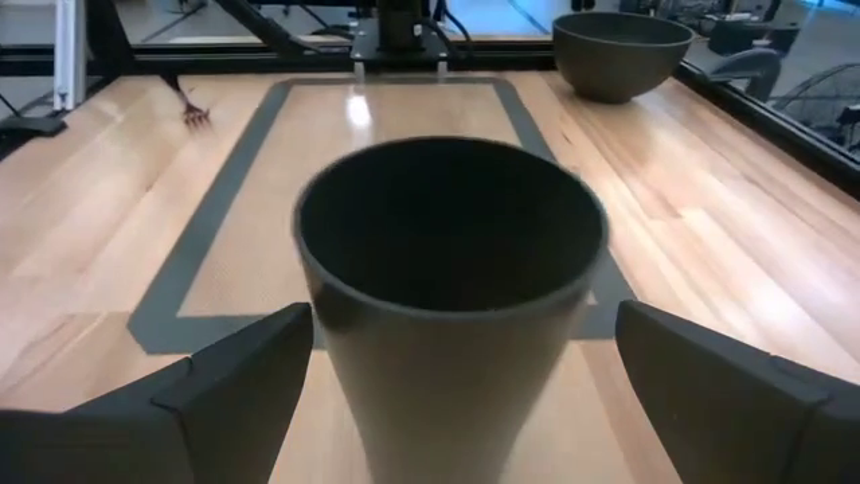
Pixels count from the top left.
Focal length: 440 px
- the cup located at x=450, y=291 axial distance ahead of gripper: 1.4 inches
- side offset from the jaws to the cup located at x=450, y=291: 0.1 inches to the left
